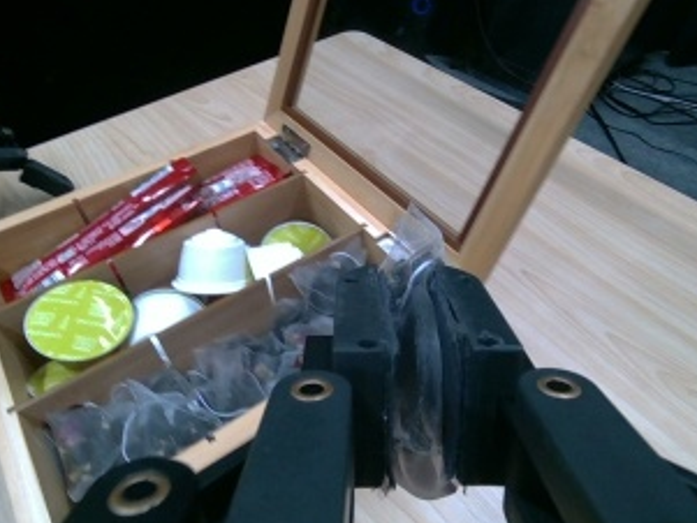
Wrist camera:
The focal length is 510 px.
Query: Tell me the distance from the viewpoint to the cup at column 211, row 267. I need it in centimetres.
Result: Approximately 30.2 centimetres
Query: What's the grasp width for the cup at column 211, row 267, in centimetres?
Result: Approximately 4.0 centimetres
